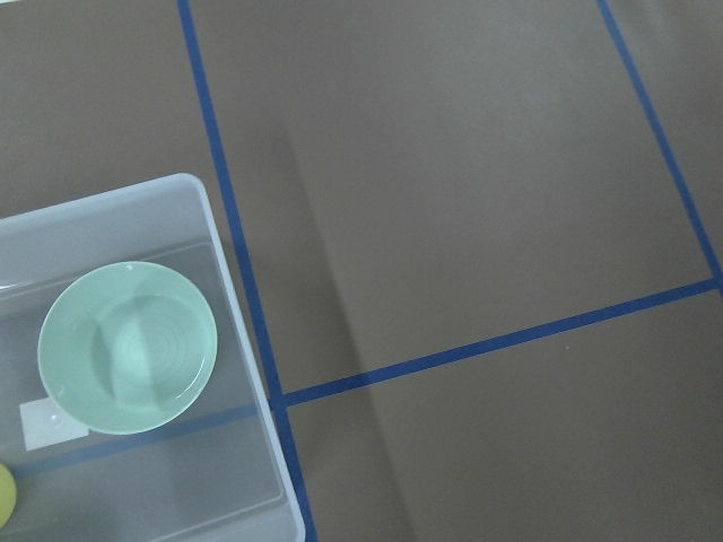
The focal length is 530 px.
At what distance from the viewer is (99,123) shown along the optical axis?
44.0 centimetres

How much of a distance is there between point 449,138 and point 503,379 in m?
0.214

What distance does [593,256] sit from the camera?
17.90 inches

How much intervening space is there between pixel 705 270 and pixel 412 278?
0.859 feet

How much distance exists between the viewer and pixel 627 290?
1.479 ft

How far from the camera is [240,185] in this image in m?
0.440

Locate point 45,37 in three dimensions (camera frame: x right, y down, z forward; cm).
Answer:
(-27.4, -20.5, 45.3)

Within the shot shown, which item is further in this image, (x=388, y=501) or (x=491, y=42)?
(x=491, y=42)

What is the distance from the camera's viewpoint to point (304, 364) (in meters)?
0.413

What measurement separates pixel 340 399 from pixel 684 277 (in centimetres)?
31.7

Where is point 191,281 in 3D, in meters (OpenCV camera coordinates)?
(-0.136, 0.006, 0.420)

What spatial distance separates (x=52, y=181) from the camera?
42.7 cm

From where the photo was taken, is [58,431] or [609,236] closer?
[58,431]

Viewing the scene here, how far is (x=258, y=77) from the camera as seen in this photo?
46.3cm

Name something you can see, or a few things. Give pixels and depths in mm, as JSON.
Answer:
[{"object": "green bowl", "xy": [127, 343], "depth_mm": 404}]

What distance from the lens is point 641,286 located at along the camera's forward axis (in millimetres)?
453

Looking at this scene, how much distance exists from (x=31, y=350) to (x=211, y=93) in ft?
0.832
